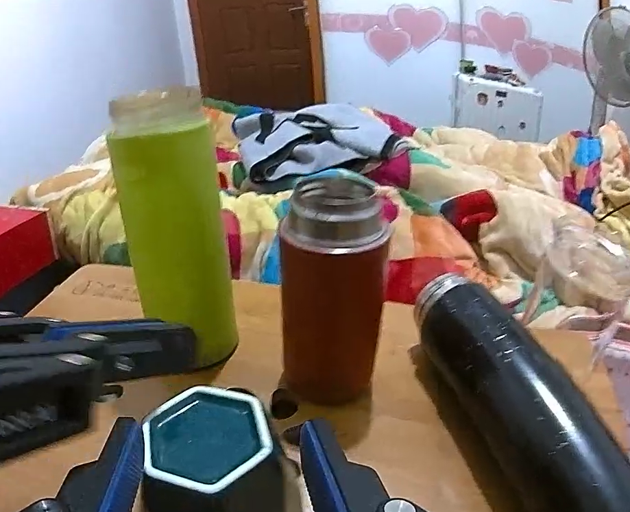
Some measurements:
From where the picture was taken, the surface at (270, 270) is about 54.4 cm away.
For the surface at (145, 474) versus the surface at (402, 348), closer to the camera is the surface at (145, 474).
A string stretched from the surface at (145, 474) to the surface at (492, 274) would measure 56.3 cm.
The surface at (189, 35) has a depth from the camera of 258.6 cm.
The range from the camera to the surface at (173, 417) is 13.4 cm.
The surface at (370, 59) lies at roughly 199.6 cm from the camera.
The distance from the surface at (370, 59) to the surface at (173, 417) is 217.5 cm.
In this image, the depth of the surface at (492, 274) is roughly 57.7 cm.
